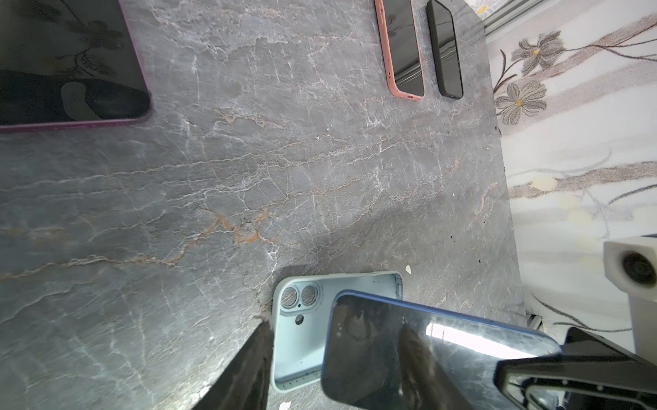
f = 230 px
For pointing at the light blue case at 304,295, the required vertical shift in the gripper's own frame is down.
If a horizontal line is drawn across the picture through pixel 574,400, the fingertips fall above it.
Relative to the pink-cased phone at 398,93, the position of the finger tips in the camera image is lower.
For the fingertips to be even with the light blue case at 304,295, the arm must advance 0.077 m.
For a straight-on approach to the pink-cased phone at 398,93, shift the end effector 0.083 m to the right and 0.073 m up.
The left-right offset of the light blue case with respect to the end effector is 0.024 m to the left.
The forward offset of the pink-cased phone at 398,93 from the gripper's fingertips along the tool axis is 0.259 m.
